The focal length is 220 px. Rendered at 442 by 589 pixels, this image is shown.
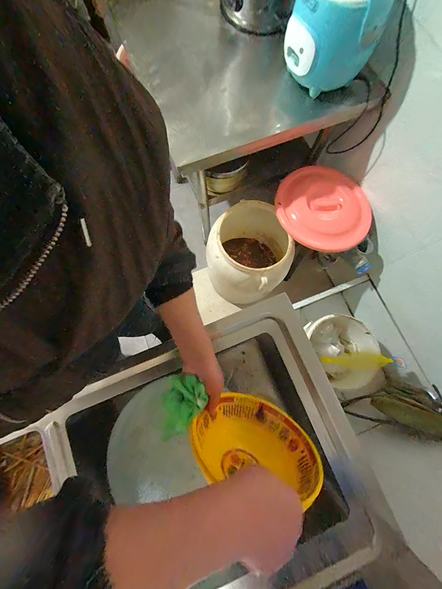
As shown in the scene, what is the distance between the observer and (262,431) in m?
0.457

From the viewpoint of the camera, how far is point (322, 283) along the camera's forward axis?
3.346 feet

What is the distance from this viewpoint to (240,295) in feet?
3.184

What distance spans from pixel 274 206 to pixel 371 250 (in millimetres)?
403

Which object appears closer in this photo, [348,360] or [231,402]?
[231,402]

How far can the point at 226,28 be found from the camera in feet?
2.728

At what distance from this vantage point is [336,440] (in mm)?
479

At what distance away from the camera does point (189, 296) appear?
0.407 m

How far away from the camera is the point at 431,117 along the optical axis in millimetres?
585

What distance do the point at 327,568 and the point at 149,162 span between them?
2.467 ft

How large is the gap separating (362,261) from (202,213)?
2.318ft

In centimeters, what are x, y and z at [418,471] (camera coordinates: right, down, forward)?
(63.0, 56.3, 71.1)

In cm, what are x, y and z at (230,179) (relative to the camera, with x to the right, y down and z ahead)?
(3.7, -44.2, 85.6)

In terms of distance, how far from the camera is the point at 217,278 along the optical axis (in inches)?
41.79

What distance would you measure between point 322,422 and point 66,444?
55.0cm

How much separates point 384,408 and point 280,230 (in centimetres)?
85.9

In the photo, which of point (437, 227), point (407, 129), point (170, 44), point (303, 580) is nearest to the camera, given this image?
point (303, 580)

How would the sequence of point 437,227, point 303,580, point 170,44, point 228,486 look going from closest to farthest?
point 228,486
point 303,580
point 437,227
point 170,44

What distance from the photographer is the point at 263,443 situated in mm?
439

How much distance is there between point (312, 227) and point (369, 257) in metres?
0.255

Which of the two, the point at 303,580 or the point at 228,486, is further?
the point at 303,580

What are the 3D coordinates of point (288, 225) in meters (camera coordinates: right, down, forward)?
(0.253, -0.259, 0.833)

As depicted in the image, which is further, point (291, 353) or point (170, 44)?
point (170, 44)
